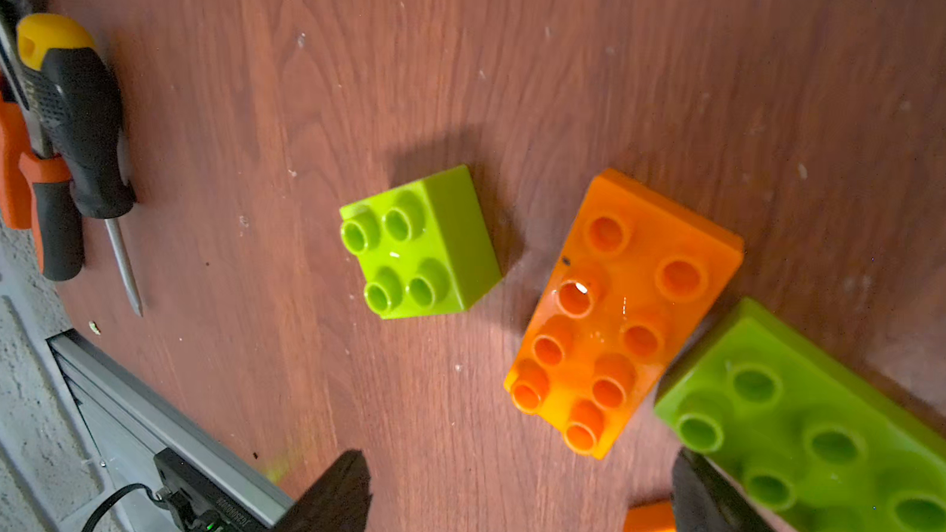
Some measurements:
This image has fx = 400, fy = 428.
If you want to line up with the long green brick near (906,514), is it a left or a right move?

right

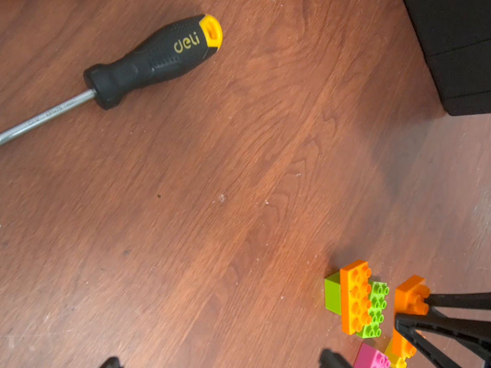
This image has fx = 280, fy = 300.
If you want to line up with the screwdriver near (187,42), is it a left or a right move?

left

